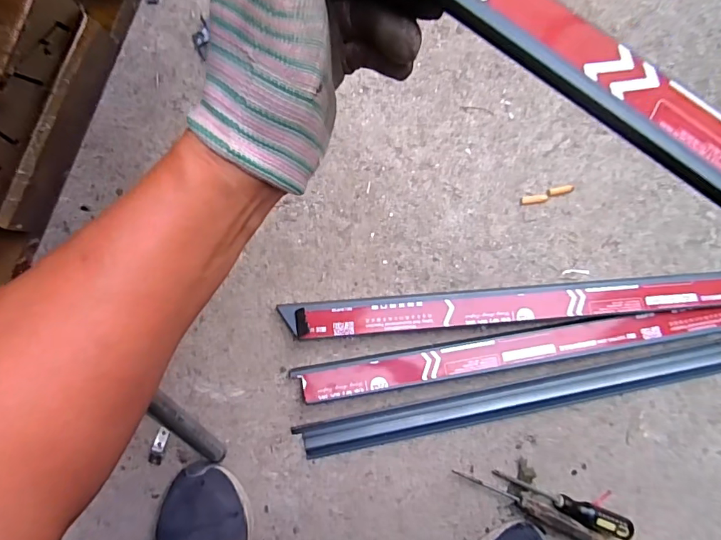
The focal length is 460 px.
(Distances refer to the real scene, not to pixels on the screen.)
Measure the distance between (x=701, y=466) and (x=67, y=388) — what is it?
2.633 ft

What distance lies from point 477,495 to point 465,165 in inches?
17.29

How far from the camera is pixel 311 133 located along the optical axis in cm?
22.4

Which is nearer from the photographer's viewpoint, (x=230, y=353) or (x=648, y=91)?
(x=648, y=91)

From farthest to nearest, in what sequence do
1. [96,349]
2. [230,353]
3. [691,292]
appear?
[691,292] → [230,353] → [96,349]

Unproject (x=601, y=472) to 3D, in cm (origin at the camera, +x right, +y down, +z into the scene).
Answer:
(33.1, 28.2, 64.5)

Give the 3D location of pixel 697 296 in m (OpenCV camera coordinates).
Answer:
(0.438, 0.036, 0.626)

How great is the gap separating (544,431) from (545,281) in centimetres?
20.4

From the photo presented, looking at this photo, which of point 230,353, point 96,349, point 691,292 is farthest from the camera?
point 691,292

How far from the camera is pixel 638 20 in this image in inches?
24.48

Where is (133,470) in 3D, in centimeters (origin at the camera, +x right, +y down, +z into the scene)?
(-28.4, 25.1, 55.5)

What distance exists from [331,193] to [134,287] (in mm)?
401

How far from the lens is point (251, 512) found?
576 millimetres

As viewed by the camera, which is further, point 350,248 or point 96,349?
point 350,248

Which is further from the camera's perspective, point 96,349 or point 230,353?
point 230,353

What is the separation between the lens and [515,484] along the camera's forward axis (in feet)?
2.065

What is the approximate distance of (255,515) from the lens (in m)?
0.577

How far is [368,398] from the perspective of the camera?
599 millimetres

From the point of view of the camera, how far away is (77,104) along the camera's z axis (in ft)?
0.781

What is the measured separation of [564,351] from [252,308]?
0.407 meters

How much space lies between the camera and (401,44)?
21.2cm

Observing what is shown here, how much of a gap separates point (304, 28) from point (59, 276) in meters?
0.146

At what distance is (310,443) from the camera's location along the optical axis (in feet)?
1.933
